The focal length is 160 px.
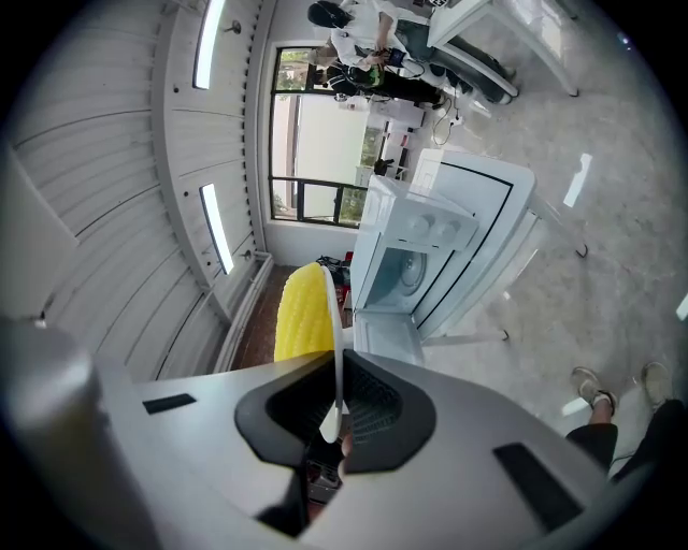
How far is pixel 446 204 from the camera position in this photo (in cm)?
36.6

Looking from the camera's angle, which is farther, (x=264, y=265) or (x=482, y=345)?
(x=264, y=265)

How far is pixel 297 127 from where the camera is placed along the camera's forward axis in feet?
7.733

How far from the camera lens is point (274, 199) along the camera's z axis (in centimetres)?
329.0

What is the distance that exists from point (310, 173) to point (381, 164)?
1.466 meters

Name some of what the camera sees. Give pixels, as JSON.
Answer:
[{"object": "corn", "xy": [303, 313]}]

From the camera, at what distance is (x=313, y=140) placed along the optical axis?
2.549 meters

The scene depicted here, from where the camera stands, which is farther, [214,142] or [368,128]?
[368,128]

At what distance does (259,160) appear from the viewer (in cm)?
249.8

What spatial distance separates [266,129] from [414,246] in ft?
11.553

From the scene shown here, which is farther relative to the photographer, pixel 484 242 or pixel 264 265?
pixel 264 265

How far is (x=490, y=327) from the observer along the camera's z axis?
35.00 inches

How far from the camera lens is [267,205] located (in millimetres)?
3212

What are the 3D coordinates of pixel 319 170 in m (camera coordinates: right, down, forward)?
(-0.489, -2.059, 2.943)

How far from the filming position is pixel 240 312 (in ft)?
8.114

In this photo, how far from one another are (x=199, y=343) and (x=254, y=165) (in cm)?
311.6

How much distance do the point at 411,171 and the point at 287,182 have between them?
2420 millimetres

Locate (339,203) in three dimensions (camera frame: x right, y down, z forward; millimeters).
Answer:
(-109, -1510, 3405)
